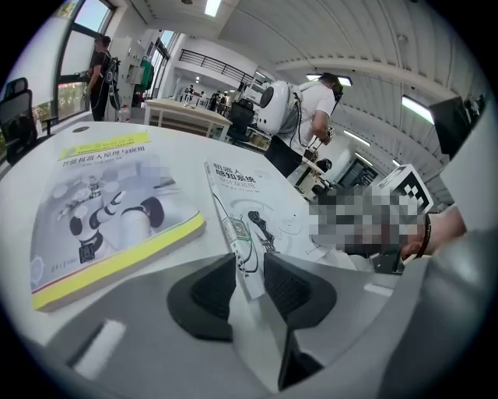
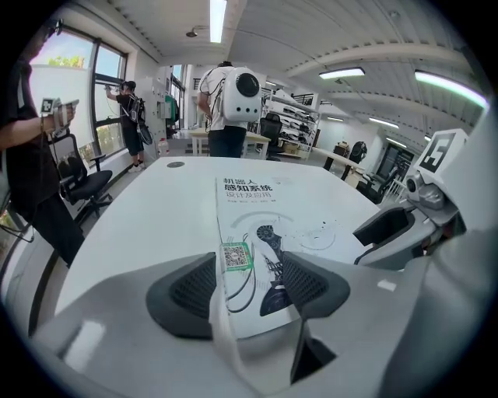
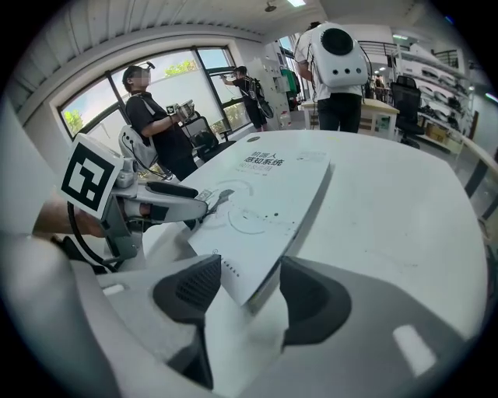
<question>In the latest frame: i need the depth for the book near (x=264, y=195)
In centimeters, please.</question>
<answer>approx. 14.6 centimeters</answer>
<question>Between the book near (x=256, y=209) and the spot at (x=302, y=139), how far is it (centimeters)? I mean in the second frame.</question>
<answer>approx. 440.6 centimeters</answer>
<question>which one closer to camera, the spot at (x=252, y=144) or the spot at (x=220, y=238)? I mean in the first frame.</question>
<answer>the spot at (x=220, y=238)</answer>
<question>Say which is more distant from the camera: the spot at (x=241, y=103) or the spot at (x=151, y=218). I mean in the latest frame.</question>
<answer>the spot at (x=241, y=103)</answer>
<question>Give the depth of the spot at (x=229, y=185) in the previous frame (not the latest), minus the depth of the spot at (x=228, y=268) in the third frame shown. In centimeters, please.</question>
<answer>12.8 centimeters</answer>
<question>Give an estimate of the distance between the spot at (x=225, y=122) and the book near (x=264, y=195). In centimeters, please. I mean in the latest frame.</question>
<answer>approx. 279.0 centimeters</answer>
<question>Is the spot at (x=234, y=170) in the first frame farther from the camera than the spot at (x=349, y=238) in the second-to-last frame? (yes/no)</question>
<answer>yes</answer>
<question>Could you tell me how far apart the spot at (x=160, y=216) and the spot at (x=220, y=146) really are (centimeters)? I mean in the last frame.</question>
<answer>approx. 189.0 centimeters</answer>
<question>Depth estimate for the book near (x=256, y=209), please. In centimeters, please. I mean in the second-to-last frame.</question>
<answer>approx. 19.4 centimeters</answer>
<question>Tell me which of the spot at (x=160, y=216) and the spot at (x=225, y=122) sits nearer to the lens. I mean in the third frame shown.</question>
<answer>the spot at (x=160, y=216)</answer>
